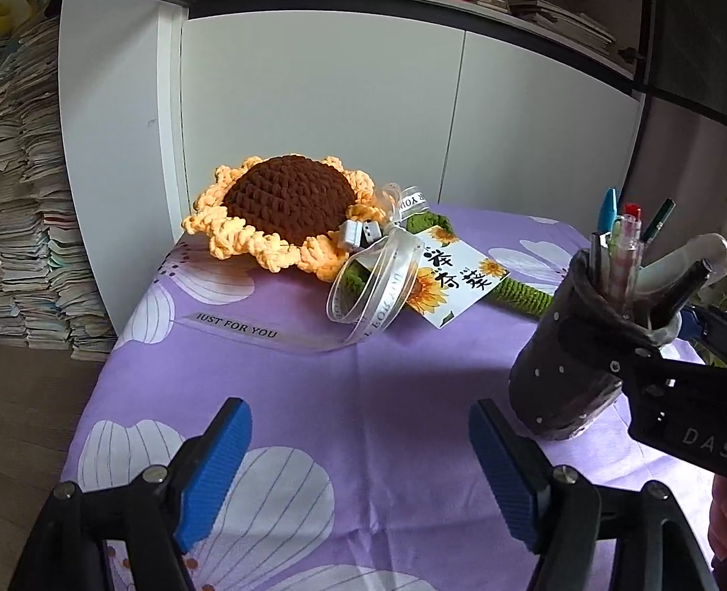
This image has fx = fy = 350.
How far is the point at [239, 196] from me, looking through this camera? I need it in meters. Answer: approx. 0.298 metres
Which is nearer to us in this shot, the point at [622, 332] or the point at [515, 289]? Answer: the point at [622, 332]
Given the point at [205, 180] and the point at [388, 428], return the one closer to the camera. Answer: the point at [388, 428]
